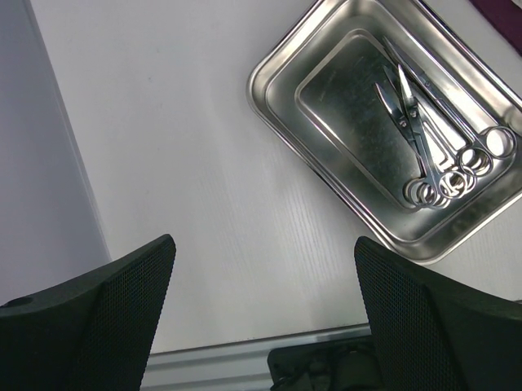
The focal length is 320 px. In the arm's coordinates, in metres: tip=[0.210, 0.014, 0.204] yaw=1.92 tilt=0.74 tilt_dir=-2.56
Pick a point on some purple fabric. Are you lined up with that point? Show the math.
Purple fabric: at (502, 14)
Where the gripper would land if lowered vertically: (304, 192)
Gap right in the picture ≈ 0.170 m
Gap up in the picture ≈ 0.163 m
Picture right, in the arm's axes = (cos(yaw), sin(yaw)) = (cos(1.92), sin(1.92)) = (-0.342, 0.940)
Picture up, in the arm's axes = (-sin(yaw), cos(yaw)) = (-0.940, -0.342)
Move = gap right * picture right + gap up * picture up = 0.170 * (-0.342, 0.940) + 0.163 * (-0.940, -0.342) = (-0.211, 0.104) m
Target = tip + move = (0.210, 0.014) + (-0.211, 0.104) = (-0.001, 0.118) m
Length of the move = sqrt((-0.211)^2 + 0.104^2) = 0.235 m
Lined up (within 0.02 m)? 0.235 >= 0.02, so no
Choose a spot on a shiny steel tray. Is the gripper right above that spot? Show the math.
Shiny steel tray: at (311, 90)
Where the gripper would land if lowered vertically: (304, 192)
Gap right in the picture ≈ 0.006 m
Gap up in the picture ≈ 0.103 m
Picture right, in the arm's axes = (cos(yaw), sin(yaw)) = (cos(1.92), sin(1.92)) = (-0.342, 0.940)
Picture up, in the arm's axes = (-sin(yaw), cos(yaw)) = (-0.940, -0.342)
Move = gap right * picture right + gap up * picture up = 0.006 * (-0.342, 0.940) + 0.103 * (-0.940, -0.342) = (-0.099, -0.030) m
Target = tip + move = (0.210, 0.014) + (-0.099, -0.030) = (0.111, -0.016) m
Length of the move = sqrt((-0.099)^2 + (-0.030)^2) = 0.103 m
Lined up (within 0.02 m)? 0.103 >= 0.02, so no
